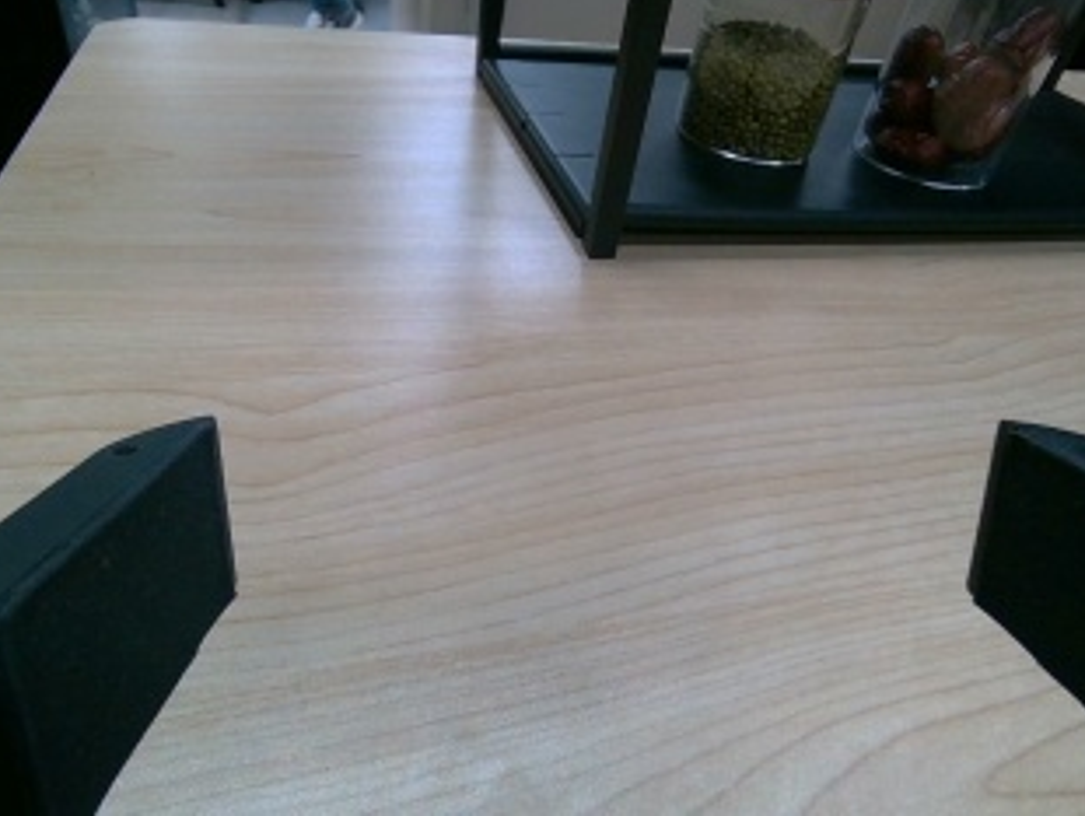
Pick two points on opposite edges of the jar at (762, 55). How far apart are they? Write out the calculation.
Real size ~ 6.2 cm
Endpoints: (696, 37), (838, 77)
Size in pixels = sqrt((838 - 696)**2 + (77 - 37)**2) = 148 px
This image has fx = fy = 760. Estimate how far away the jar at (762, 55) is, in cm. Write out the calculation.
Depth = focal length * real size / size in pixels = 760 * 6.2 / 148 = 31.8 cm
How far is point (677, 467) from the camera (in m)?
0.190
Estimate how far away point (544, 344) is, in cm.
22.5
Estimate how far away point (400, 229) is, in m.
0.269
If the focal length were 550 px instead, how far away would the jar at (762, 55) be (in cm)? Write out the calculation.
Depth = focal length * real size / size in pixels = 550 * 6.2 / 148 = 23.0 cm
